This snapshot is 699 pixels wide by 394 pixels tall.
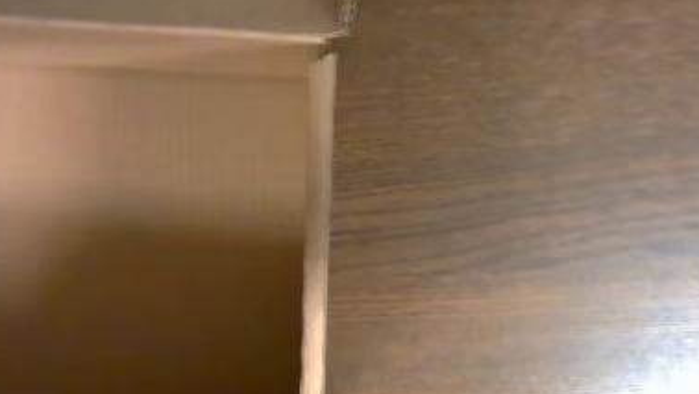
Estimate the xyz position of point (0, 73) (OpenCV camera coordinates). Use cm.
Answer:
(-11.6, -4.1, 21.2)

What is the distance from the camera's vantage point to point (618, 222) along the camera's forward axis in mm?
223

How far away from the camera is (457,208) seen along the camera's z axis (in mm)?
222

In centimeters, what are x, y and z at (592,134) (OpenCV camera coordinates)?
(9.0, -2.3, 21.7)

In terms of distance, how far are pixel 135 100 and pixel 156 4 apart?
3.3cm

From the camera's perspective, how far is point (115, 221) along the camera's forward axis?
0.22m

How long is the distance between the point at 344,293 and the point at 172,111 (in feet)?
0.29

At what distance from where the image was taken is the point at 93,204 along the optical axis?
0.22 m

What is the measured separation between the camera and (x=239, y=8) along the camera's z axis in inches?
8.23

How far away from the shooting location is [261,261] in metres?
0.22

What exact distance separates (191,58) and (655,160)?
0.17 m

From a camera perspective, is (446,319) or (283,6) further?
(446,319)

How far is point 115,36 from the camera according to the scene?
21.0 centimetres

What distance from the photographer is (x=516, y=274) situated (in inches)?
8.90

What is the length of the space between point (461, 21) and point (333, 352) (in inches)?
5.15

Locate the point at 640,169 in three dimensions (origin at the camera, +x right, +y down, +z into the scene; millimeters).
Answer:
(110, -11, 219)

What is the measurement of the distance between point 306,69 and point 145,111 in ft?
0.19

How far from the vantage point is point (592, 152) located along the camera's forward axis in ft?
0.72

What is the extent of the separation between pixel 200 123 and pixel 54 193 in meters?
0.06
